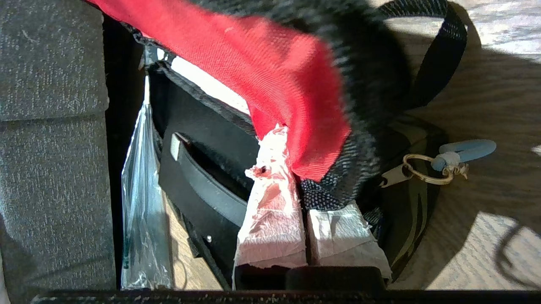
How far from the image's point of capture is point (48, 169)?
0.609 m

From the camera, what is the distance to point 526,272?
0.799 ft

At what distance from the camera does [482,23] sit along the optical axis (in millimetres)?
236

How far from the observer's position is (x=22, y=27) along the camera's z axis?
0.499 meters

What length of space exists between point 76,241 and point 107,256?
0.098 meters

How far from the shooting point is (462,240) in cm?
27.4

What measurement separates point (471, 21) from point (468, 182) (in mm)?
148

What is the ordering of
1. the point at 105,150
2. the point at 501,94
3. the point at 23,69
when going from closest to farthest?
1. the point at 501,94
2. the point at 23,69
3. the point at 105,150

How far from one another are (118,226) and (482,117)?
2.758ft

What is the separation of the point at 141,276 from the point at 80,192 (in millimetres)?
277

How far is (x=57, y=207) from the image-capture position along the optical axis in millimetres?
639

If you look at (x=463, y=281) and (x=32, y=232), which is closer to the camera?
(x=463, y=281)

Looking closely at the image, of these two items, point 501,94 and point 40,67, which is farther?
point 40,67

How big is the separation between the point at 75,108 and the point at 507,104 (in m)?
0.747

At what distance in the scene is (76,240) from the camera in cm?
68.6

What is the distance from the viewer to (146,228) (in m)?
0.726

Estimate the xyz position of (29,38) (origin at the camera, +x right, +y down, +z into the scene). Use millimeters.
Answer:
(-457, -218, 510)

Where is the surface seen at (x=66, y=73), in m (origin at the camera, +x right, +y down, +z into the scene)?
(-0.431, -0.169, 0.564)

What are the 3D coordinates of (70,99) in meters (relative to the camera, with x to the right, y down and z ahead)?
(-0.441, -0.120, 0.591)

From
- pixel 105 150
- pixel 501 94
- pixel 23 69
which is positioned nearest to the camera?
pixel 501 94

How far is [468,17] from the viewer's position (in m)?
0.240

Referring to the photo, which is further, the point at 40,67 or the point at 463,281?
the point at 40,67

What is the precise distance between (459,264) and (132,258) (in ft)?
2.461
